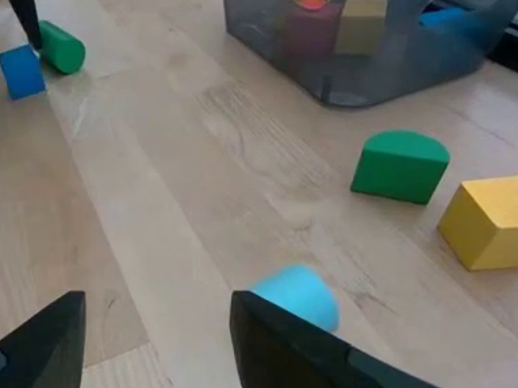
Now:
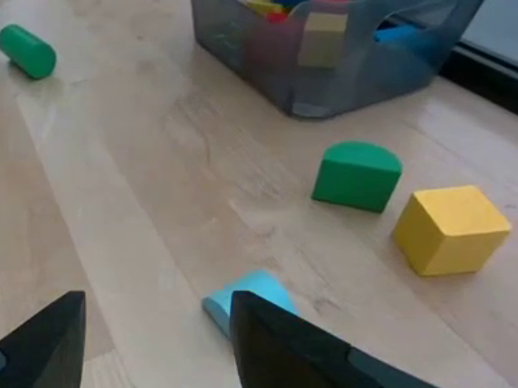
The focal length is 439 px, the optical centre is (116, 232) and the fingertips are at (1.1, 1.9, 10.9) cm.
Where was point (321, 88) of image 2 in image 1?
[360, 76]
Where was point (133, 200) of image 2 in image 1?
[166, 194]
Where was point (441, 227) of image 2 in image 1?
[493, 219]
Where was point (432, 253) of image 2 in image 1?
[483, 246]
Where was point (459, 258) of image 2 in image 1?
[512, 252]
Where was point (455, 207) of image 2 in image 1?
[509, 198]
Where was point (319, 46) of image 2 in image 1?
[358, 32]
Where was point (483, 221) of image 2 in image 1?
out of view
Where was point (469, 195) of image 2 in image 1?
out of view
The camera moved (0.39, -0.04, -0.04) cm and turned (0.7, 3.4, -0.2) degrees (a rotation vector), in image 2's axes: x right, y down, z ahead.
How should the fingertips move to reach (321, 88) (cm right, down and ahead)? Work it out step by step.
Match in image 1: (360, 76)
Lens distortion: small
Without the rotation = (360, 76) rotated by (-0.7, -3.4, 0.2) degrees = (327, 87)
Parallax in x = 327 - 321 = 6 px, too small to triangulate
Depth by eye: about 28.6 cm
Right of the camera: about 13.5 cm
Down from the camera: about -9.5 cm
From the fingertips = (right, down, depth) - fingertips = (13.5, -9.5, 28.6) - (1.1, 1.9, 10.9) = (12.4, -11.4, 17.7) cm
If I closed now, would that point be between the fingertips? no
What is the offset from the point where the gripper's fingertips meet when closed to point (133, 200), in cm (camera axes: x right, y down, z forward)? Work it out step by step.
Match in image 1: (166, 194)
Lens distortion: small
Without the rotation = (166, 194) rotated by (-0.7, -3.4, 0.2) degrees = (140, 200)
Parallax in x = 140 - 133 = 7 px, too small to triangulate
Depth by eye: about 27.1 cm
Right of the camera = (x - centre x) * depth / focal length = (133 - 116) * 27.1 / 439 = 1.0 cm
Down from the camera = (y - centre y) * depth / focal length = (200 - 232) * 27.1 / 439 = -2.0 cm
From the fingertips = (right, down, depth) - fingertips = (1.0, -2.0, 27.1) - (1.1, 1.9, 10.9) = (-0.1, -3.9, 16.2) cm
If I closed now, would that point be between the fingertips? no
